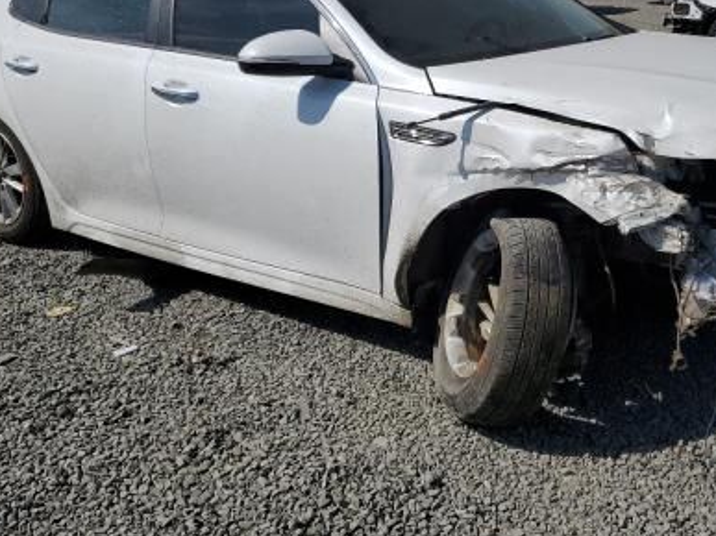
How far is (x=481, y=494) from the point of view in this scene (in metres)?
3.04

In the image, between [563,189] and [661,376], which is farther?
[661,376]

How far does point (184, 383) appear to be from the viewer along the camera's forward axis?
149 inches

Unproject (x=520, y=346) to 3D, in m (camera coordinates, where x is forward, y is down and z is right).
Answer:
(3.06, 0.24, 0.51)

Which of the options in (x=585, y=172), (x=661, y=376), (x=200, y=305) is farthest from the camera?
(x=200, y=305)

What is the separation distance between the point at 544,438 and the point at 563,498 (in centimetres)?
34

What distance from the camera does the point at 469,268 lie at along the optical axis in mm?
3337

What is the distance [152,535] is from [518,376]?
117cm

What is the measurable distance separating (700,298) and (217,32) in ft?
7.34

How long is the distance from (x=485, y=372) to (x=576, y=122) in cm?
86

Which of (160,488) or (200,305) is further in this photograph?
(200,305)

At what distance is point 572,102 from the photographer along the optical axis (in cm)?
310

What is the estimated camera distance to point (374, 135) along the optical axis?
3.44m

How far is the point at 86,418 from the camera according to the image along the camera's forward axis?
3557 mm

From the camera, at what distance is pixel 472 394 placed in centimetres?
324

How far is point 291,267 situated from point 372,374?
1.70ft

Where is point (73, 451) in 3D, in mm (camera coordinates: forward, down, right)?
(3352, 594, -920)

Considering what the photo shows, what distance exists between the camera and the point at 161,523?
2963mm

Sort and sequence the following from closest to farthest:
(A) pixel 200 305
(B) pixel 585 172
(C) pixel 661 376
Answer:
(B) pixel 585 172 < (C) pixel 661 376 < (A) pixel 200 305

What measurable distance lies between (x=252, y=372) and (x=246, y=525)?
37.9 inches

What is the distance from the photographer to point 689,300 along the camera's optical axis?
9.66ft

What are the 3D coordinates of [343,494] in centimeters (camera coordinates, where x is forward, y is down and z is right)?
(307, 69, -4)

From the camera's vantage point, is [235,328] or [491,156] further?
[235,328]
